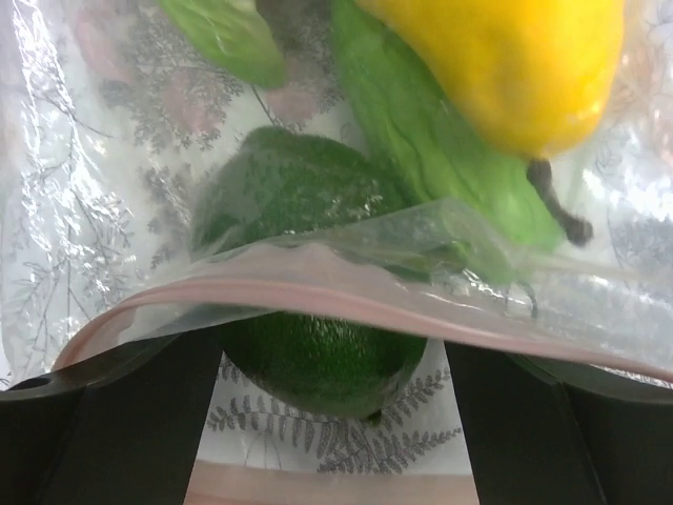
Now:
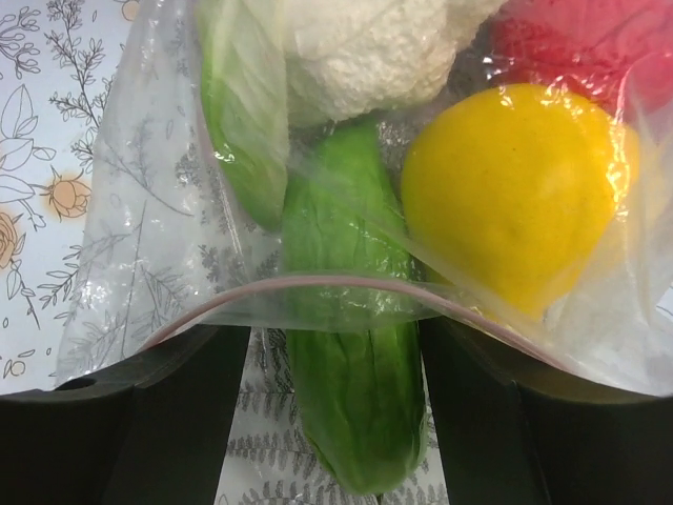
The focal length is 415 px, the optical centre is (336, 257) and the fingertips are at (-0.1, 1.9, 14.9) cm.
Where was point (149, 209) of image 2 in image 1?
[78, 137]
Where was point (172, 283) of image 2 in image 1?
[112, 211]
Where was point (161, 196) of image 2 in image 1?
[90, 123]
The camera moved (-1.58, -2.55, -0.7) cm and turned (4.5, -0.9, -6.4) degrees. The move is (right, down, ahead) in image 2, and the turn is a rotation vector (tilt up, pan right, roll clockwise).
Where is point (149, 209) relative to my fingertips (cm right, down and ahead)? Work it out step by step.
Same point in image 1: (78, 137)
Lens distortion: small
With the camera's turn undone = (78, 137) rotated by (-4.5, 0.9, 6.4) degrees = (105, 146)
Parallax in y = 146 - 209 = -63 px
Pixels from centre = 146 - 257 = -111 px
Depth = (focal length * move down - pixels from centre * move ahead) / parallax = (415 * (-2.55) - (-111) * (-0.7)) / (-63) = (-1058.25 - 77.7) / (-63) = -1135.95 / (-63) = 18.0 cm
Right of the camera = (x - centre x) * depth / focal length = (149 - 336) * 18.0 / 415 = -8.1 cm
Down from the camera = (y - centre y) * depth / focal length = (209 - 257) * 18.0 / 415 = -2.1 cm
From the fingertips = (right, down, depth) - fingertips = (-8.1, -2.1, 18.0) - (-0.1, 1.9, 14.9) = (-8.0, -4.0, 3.1) cm
Between the fingers? no
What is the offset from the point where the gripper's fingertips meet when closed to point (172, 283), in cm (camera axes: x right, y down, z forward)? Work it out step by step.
Same point in image 1: (112, 211)
Lens distortion: small
With the camera's turn undone = (112, 211) rotated by (-4.5, 0.9, 6.4) degrees = (127, 220)
Parallax in y = 220 - 283 = -63 px
Pixels from centre = 220 - 257 = -37 px
Depth = (focal length * move down - pixels from centre * move ahead) / parallax = (415 * (-2.55) - (-37) * (-0.7)) / (-63) = (-1058.25 - 25.9) / (-63) = -1084.15 / (-63) = 17.2 cm
Right of the camera = (x - centre x) * depth / focal length = (172 - 336) * 17.2 / 415 = -6.8 cm
Down from the camera = (y - centre y) * depth / focal length = (283 - 257) * 17.2 / 415 = 1.1 cm
From the fingertips = (right, down, depth) - fingertips = (-6.8, 1.1, 17.2) - (-0.1, 1.9, 14.9) = (-6.7, -0.8, 2.3) cm
Between the fingers? no
